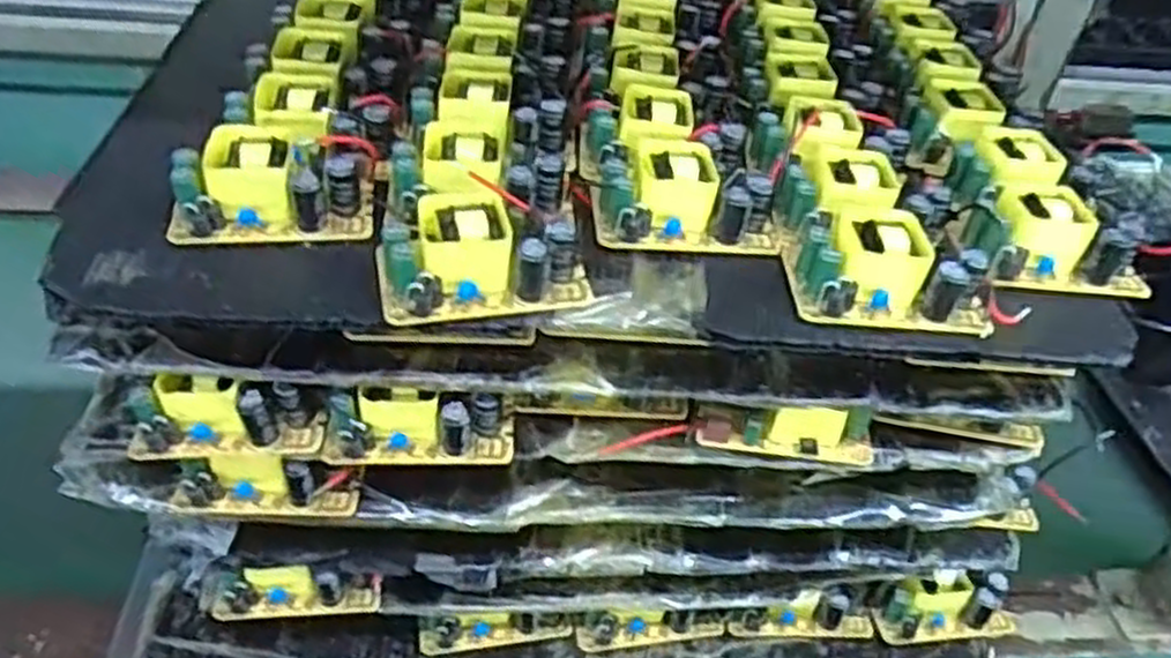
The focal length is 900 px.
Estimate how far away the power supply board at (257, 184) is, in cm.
29.9
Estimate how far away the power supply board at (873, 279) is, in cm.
29.7
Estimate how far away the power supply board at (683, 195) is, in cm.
31.2
